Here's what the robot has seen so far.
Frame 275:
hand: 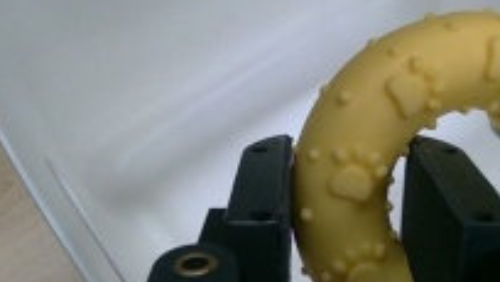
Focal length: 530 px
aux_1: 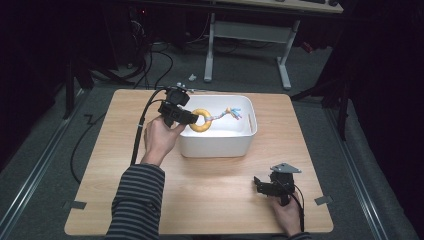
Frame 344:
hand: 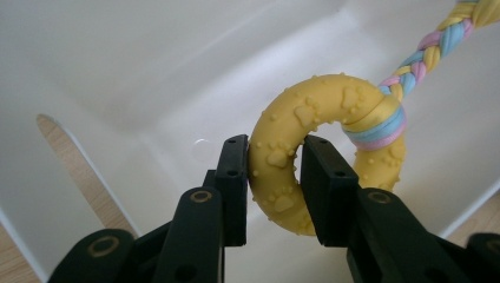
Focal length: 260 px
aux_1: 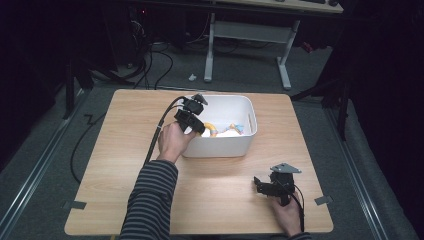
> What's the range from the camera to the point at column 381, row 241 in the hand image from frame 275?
3.7 inches
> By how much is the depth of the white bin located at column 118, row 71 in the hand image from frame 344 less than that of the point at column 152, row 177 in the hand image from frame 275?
4.4 inches
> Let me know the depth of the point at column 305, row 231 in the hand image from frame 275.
3.7 inches
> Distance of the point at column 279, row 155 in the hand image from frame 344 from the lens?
3.7 inches
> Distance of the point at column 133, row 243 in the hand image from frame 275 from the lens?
11.5 inches
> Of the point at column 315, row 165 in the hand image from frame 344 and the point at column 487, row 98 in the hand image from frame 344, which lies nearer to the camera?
The point at column 315, row 165 in the hand image from frame 344
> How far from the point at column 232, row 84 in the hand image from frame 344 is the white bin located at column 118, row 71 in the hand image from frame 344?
3.6 inches
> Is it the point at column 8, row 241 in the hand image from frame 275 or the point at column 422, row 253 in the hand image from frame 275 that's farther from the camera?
The point at column 8, row 241 in the hand image from frame 275
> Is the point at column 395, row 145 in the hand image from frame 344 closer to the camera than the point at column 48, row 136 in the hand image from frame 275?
Yes
